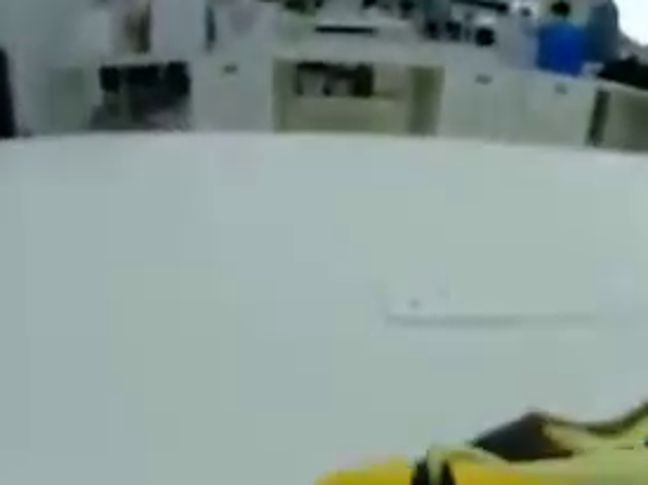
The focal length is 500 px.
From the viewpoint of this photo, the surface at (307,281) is 52.9 centimetres away.
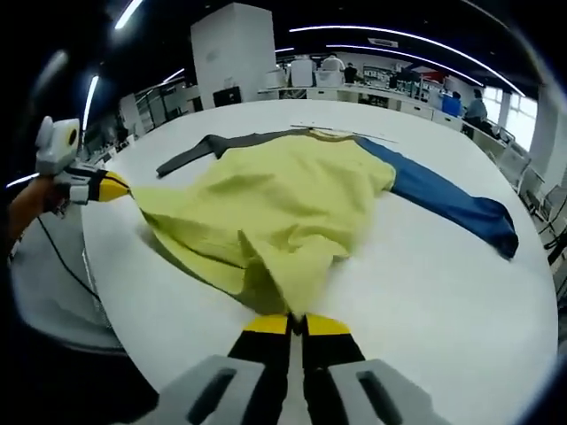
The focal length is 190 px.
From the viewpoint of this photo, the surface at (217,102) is 213.8 centimetres away.
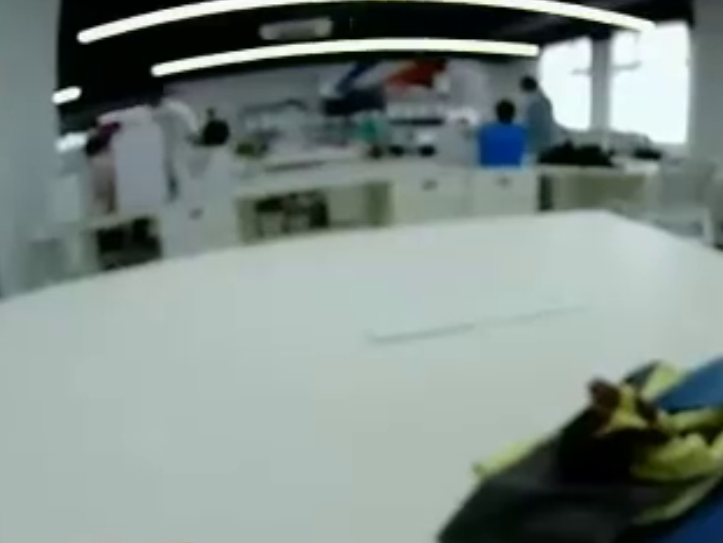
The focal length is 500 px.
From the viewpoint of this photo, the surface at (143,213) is 220.2 centimetres away.
